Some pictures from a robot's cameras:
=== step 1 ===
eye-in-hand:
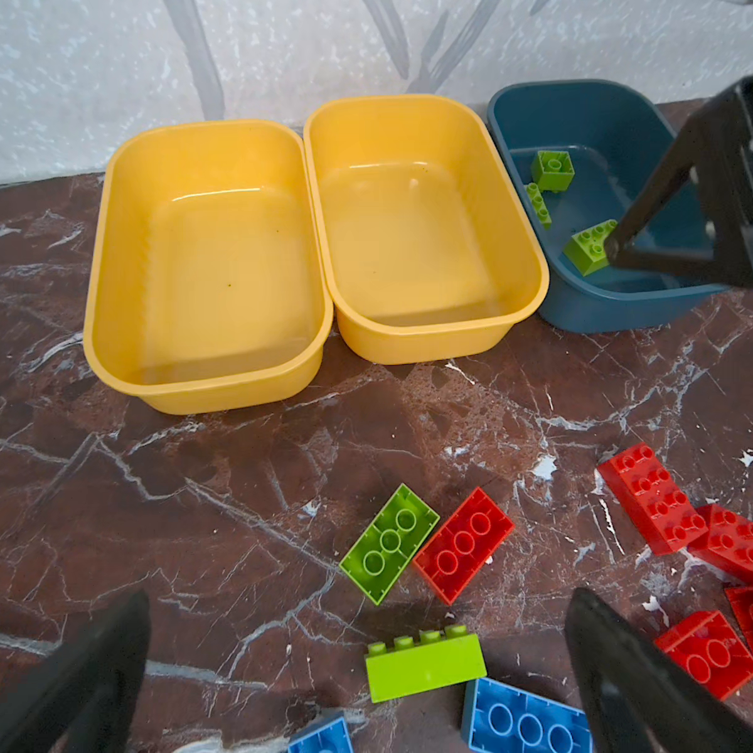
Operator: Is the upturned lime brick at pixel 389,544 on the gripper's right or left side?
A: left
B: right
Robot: B
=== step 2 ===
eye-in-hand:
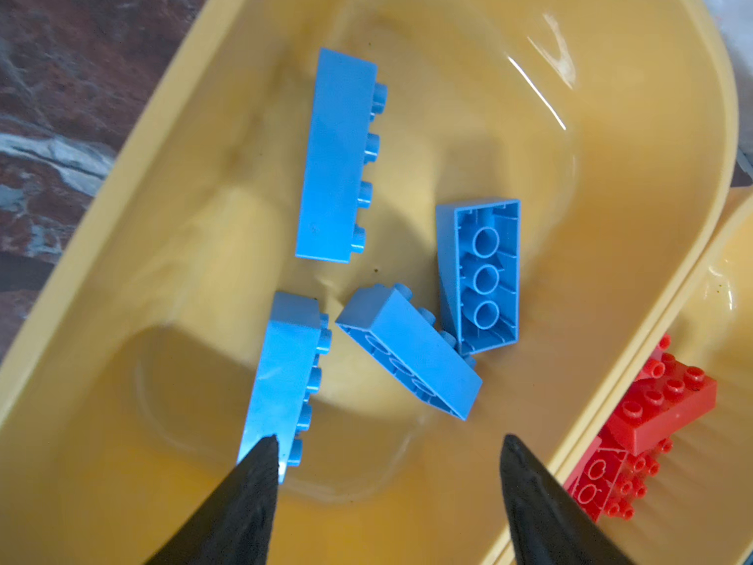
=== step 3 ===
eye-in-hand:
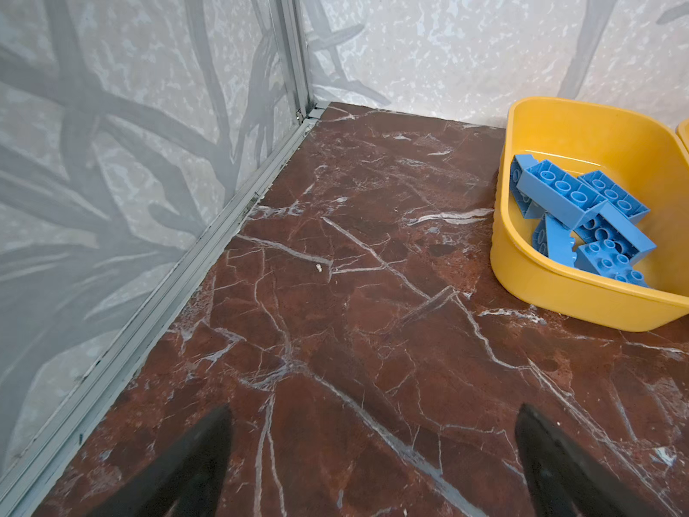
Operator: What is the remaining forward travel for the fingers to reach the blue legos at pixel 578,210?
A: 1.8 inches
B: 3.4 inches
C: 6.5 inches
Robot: C
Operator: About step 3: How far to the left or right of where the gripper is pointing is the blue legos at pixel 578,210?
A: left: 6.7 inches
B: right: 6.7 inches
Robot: B
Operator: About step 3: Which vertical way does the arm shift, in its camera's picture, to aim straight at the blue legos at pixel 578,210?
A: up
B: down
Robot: A
